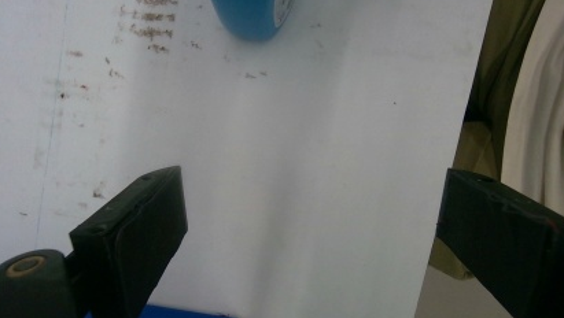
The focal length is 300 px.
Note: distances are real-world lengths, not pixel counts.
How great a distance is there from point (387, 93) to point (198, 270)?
0.640 feet

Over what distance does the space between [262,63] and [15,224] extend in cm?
22.1

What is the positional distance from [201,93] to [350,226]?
149 mm

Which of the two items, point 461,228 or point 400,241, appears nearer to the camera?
point 461,228

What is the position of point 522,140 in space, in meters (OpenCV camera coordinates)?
(0.238, -0.018, 0.293)

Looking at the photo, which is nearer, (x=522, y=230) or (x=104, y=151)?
(x=522, y=230)

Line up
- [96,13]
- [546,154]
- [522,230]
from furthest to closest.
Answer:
[546,154], [96,13], [522,230]

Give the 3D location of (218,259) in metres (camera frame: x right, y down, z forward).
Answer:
(-0.048, 0.077, 0.227)

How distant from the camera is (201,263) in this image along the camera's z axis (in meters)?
0.227

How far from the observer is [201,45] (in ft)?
0.702

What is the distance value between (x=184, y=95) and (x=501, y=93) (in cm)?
32.8

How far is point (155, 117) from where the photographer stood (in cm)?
21.7

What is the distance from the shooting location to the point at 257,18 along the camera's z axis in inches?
6.64

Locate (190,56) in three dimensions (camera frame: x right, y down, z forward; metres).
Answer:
(-0.066, -0.074, 0.214)

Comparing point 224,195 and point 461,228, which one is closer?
point 461,228

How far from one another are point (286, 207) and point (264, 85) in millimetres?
92

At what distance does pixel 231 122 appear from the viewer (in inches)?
8.60

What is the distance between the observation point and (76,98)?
0.215 m

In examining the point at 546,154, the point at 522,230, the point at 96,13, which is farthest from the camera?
the point at 546,154

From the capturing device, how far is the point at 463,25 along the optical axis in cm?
21.6

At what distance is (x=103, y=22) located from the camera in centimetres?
21.1

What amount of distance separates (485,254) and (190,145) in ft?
0.625

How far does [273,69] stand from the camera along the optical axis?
0.216 m
